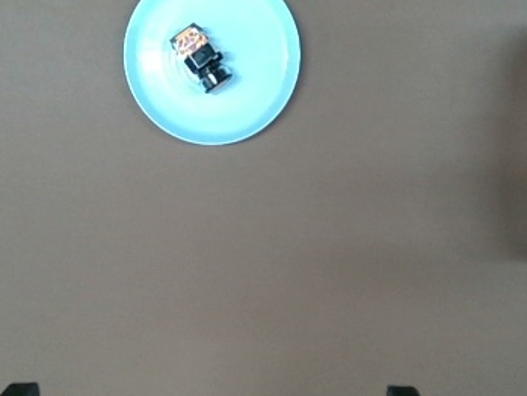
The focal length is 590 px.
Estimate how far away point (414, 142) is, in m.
0.640
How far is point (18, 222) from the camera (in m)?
0.668
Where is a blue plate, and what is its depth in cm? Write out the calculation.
Location: (242, 15)
Edges: (124, 54), (299, 54)
Size in pixels = 299 - 124 = 175 px
True size: about 18.5 cm
Depth = focal length * true size / size in pixels = 590 * 18.5 / 175 = 62.4 cm
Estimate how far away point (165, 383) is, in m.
0.694
